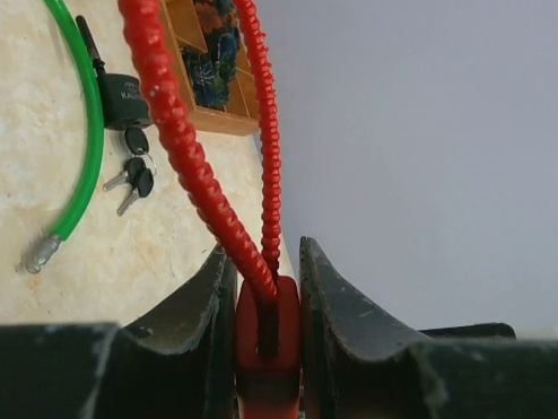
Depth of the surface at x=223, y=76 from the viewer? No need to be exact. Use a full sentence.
The estimated depth of the surface at x=223, y=76 from the camera is 531mm.
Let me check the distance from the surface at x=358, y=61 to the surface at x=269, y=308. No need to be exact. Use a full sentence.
The surface at x=358, y=61 and the surface at x=269, y=308 sit about 740mm from each other.
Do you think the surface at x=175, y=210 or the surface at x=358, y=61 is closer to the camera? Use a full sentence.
Out of the surface at x=175, y=210 and the surface at x=358, y=61, closest to the camera is the surface at x=175, y=210.
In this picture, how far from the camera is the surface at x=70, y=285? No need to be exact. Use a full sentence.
The camera is separated from the surface at x=70, y=285 by 321mm.
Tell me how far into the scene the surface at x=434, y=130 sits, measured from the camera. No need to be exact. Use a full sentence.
The distance from the camera to the surface at x=434, y=130 is 745mm.
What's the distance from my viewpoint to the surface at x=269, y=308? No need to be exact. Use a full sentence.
Seen from the camera, the surface at x=269, y=308 lies at a depth of 107mm.
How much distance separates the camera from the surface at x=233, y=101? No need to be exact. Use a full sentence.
From where the picture was taken, the surface at x=233, y=101 is about 636mm away.
